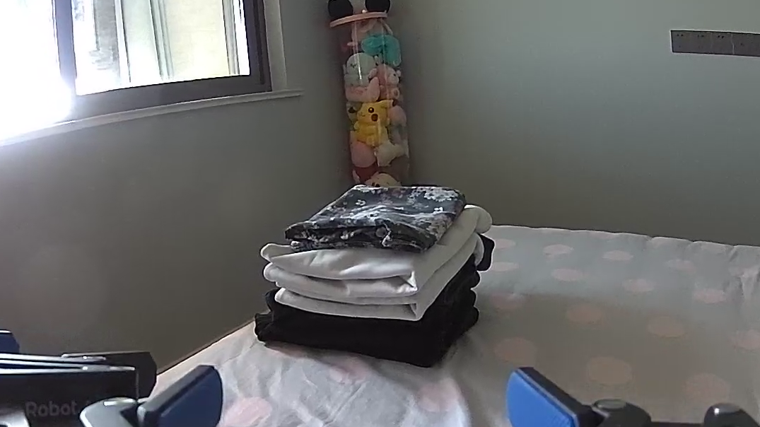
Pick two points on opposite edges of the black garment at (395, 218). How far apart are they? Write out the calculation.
Real size ≈ 22.1 cm
Edges: (310, 217), (454, 219)
Size in pixels = √((454 - 310)² + (219 - 217)²) = 144 px
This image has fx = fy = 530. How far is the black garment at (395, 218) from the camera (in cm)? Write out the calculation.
Distance from the camera = focal length × real size / size in pixels = 530 × 22.1 / 144 = 81.3 cm
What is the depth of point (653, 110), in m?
1.72
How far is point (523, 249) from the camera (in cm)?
120.6
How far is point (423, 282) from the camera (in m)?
0.68
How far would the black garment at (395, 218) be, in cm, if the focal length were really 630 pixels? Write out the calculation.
Distance from the camera = focal length × real size / size in pixels = 630 × 22.1 / 144 = 96.7 cm
